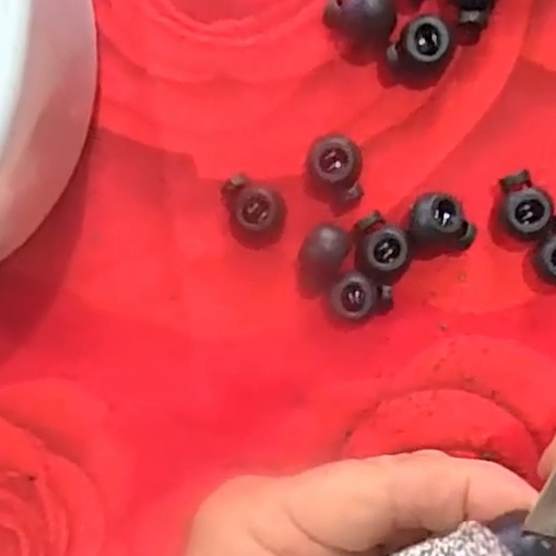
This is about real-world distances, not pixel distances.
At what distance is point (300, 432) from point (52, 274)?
0.292 feet

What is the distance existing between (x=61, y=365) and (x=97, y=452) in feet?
0.099

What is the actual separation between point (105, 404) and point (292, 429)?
5.9 centimetres

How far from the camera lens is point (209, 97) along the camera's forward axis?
0.710 ft

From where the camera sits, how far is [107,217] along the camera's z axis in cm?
22.2

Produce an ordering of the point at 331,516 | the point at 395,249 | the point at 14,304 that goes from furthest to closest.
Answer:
the point at 14,304, the point at 395,249, the point at 331,516

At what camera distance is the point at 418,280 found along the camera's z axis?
0.695 feet

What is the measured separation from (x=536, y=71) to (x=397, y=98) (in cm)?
4.1

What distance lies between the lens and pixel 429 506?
160mm

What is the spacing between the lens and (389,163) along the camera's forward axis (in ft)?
0.686

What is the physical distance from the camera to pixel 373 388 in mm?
215

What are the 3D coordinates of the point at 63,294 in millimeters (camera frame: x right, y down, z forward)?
(-64, 6, 226)

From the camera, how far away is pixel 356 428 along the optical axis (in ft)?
0.710

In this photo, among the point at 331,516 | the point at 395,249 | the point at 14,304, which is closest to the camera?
the point at 331,516

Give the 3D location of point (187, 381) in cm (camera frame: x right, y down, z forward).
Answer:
(-2.8, 3.2, 22.2)

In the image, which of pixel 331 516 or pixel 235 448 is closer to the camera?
pixel 331 516

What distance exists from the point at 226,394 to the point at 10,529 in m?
0.085

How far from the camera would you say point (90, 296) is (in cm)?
22.4

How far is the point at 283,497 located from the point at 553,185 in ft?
0.388

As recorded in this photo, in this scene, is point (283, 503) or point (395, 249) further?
point (395, 249)

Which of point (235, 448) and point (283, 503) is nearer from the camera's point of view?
point (283, 503)

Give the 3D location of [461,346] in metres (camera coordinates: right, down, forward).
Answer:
(0.056, 0.021, 0.211)

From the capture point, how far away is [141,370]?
224 millimetres
